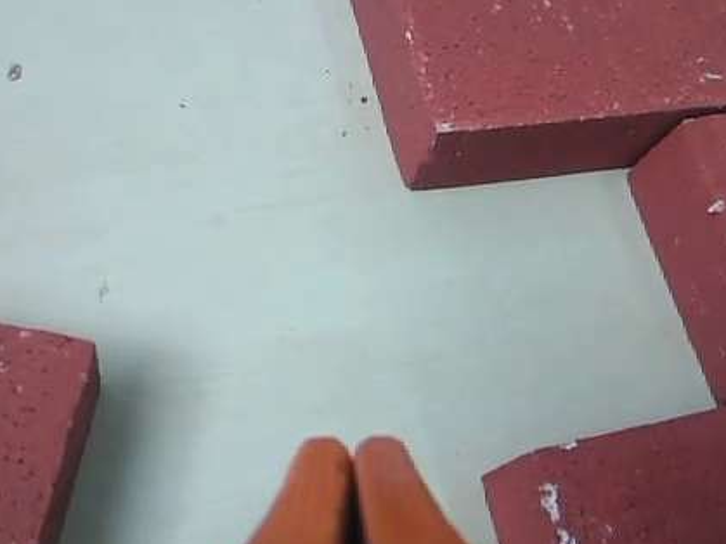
<question>the depth at the surface at 659,259?
(1) 86.8 cm (2) 190.1 cm (3) 39.6 cm (4) 416.5 cm</question>
<answer>3</answer>
<question>Taking 16 cm as the threshold, is the surface at 201,137 beyond it from the camera?
(1) No (2) Yes</question>
<answer>2</answer>
<question>How far into the scene is the surface at 525,409, counting from the camera?
(1) 7.3 cm (2) 20.8 cm (3) 12.3 cm (4) 35.2 cm</question>
<answer>4</answer>
